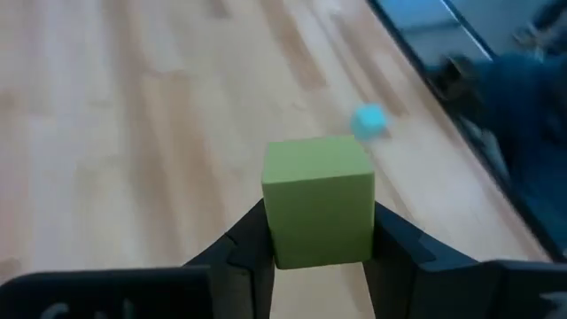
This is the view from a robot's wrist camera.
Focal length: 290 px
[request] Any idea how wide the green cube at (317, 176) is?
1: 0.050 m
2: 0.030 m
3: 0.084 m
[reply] 2
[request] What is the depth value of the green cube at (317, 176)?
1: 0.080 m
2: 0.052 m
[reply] 1
